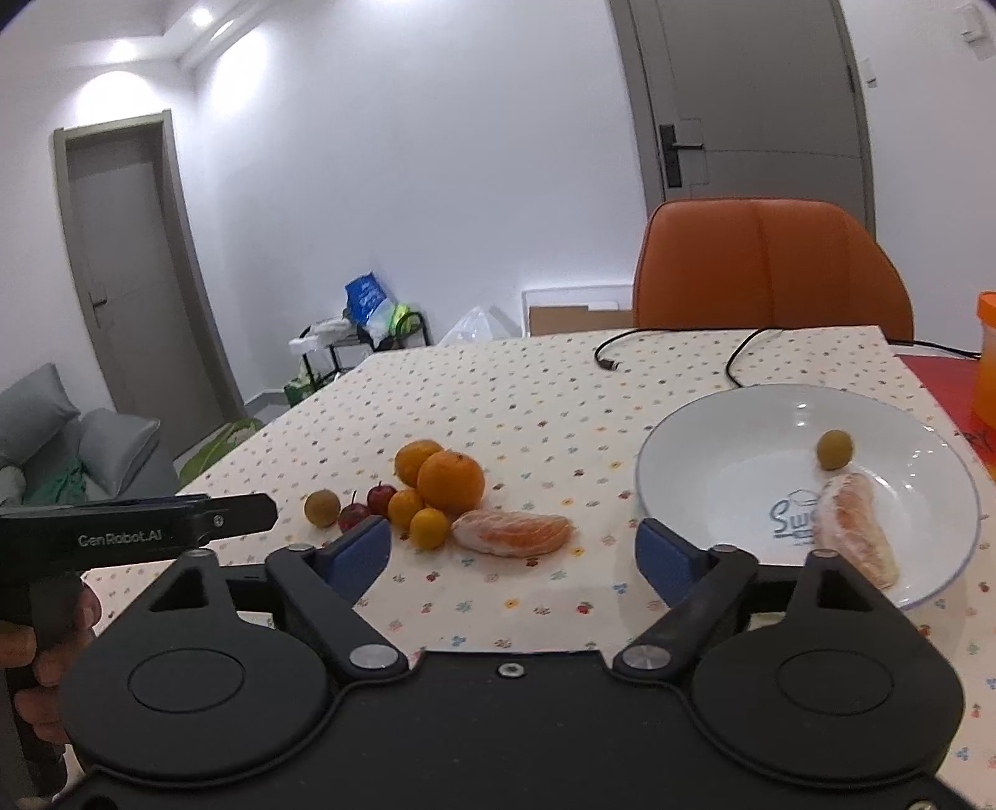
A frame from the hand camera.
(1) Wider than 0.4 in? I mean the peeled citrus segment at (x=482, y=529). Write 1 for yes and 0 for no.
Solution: 1
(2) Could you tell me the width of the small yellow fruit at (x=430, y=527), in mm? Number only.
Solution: 24
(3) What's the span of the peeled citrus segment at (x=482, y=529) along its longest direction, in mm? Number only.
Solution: 69
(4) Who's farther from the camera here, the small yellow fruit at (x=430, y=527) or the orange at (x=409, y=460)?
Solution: orange
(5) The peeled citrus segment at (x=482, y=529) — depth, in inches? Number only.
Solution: 10.0
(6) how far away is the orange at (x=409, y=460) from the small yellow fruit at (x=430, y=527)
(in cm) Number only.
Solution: 6.6
